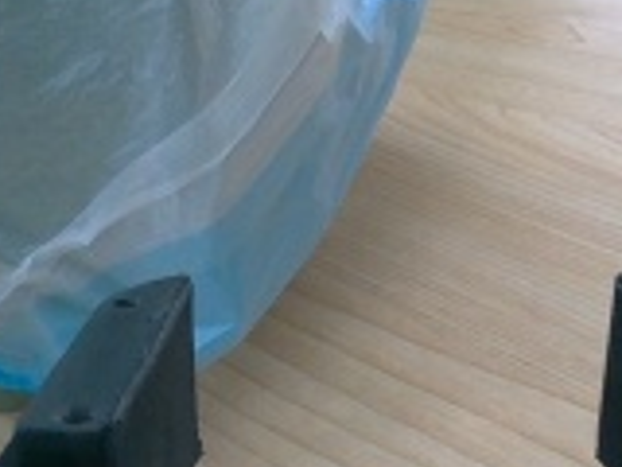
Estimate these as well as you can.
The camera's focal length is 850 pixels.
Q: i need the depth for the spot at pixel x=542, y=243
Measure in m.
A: 0.227 metres.
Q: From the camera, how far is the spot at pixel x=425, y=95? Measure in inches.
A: 12.0 inches.
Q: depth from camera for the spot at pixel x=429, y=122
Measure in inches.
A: 11.4 inches.
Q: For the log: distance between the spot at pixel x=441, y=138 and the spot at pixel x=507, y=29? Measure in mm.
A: 75 millimetres.
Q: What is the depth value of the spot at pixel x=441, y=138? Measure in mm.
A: 281 millimetres.
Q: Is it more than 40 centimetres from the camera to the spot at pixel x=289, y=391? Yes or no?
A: No.
